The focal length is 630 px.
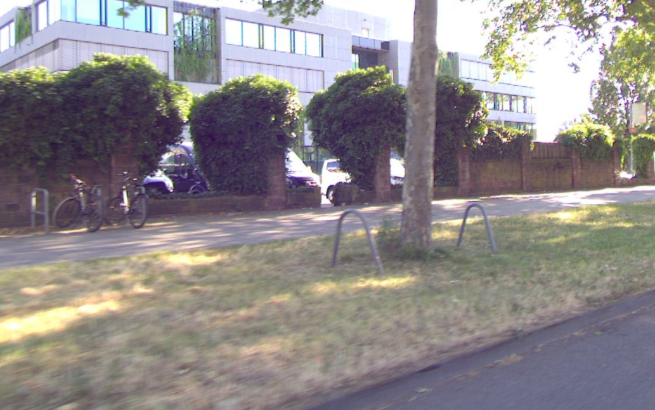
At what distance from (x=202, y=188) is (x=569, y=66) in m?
17.0

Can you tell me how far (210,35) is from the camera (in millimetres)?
56241

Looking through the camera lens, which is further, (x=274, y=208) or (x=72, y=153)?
(x=274, y=208)

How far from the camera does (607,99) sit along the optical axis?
68.6 meters

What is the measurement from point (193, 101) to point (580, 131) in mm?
20270

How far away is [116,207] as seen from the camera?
1414 cm

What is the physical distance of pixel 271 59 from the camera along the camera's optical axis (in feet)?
200

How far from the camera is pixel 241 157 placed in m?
18.0

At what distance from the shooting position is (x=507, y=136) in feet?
86.7

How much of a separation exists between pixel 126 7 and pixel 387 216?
5278 millimetres

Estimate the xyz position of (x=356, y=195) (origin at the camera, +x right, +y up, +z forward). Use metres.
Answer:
(0.94, 0.33, 20.70)

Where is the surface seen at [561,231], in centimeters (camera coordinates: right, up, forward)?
(419, -45, 1154)

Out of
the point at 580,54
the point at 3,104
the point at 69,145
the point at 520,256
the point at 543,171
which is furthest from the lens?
the point at 543,171

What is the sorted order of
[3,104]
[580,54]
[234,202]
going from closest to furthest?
[3,104] → [234,202] → [580,54]

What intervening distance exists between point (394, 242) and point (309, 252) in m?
1.31

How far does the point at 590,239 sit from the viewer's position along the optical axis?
34.0 ft

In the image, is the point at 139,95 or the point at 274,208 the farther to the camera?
the point at 274,208

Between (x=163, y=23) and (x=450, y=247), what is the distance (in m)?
49.8

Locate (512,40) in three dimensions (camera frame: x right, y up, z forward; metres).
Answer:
(7.99, 6.87, 27.19)

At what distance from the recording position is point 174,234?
38.8 ft

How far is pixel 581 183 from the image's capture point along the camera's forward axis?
103 feet

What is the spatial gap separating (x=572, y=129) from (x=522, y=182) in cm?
540

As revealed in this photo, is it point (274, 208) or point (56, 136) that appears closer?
point (56, 136)
